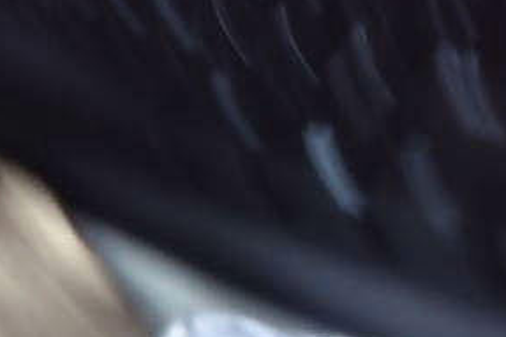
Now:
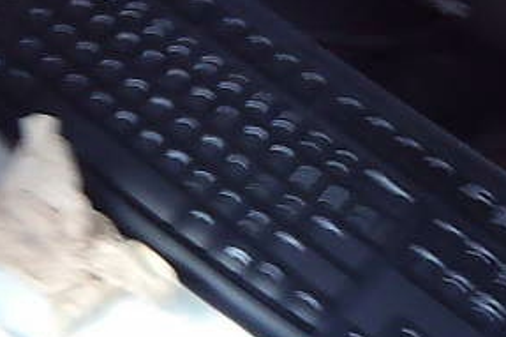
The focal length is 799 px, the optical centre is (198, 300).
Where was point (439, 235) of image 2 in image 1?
out of view
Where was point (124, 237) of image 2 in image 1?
[132, 247]
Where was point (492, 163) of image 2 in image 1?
out of view
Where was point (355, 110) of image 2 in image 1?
out of view
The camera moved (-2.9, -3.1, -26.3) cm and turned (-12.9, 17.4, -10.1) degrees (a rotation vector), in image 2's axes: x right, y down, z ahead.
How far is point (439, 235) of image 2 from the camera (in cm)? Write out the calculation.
Same point in image 1: out of view, so can't triangulate
Depth by eye ≈ 42.4 cm
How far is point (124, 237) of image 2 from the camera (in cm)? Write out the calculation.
Same point in image 1: (132, 247)
Lens distortion: small
With the camera's turn undone = (132, 247) rotated by (12.9, -17.4, 10.1) degrees = (-106, 13)
Parallax in x = -106 - 124 = -230 px
Pixels from centre = -106 - 198 = -304 px
Depth = (focal length × move right - pixels from centre × move ahead) / parallax = (799 × (-2.9) - (-304) × (-26.3)) / (-230) = (-2317.1 - 7995.2) / (-230) = -10312.3 / (-230) = 44.8 cm
